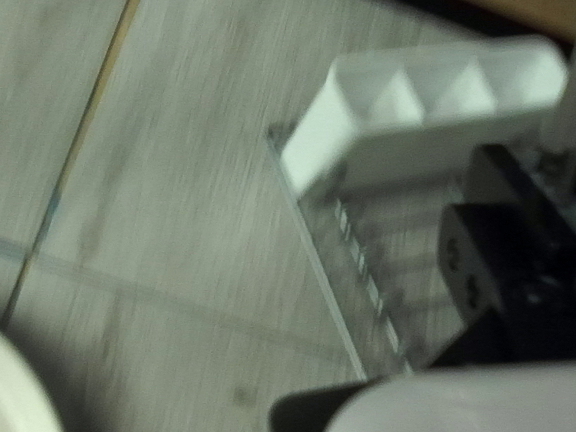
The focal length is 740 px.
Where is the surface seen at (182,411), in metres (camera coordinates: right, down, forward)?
(-0.055, 0.101, 0.386)

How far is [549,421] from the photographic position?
0.265 feet

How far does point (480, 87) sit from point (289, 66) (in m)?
0.142

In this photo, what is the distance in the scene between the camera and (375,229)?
480mm

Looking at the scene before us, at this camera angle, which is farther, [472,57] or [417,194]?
[417,194]

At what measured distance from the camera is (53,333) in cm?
38.0

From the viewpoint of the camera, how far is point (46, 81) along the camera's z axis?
44.8cm

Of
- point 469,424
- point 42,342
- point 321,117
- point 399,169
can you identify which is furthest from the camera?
point 399,169

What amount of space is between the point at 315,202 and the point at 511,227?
13.08 inches

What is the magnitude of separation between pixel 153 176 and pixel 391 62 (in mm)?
153

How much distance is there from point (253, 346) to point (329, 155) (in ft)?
0.372

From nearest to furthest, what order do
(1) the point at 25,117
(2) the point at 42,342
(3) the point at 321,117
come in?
(2) the point at 42,342 → (3) the point at 321,117 → (1) the point at 25,117

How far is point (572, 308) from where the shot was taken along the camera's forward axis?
0.122 meters

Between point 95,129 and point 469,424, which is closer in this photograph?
point 469,424

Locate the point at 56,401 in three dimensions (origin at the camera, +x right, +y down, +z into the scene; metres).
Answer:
(-0.115, 0.093, 0.365)

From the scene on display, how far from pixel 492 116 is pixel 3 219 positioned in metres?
0.275

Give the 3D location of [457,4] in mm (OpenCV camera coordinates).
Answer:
(131, -165, 594)

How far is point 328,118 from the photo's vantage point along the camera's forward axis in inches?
15.52

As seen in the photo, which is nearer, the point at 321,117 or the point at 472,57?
the point at 321,117

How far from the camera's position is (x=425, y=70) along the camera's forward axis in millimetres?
428

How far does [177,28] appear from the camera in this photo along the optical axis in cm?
50.3

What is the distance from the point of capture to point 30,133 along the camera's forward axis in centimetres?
42.7

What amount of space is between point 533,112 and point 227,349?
22.0 centimetres
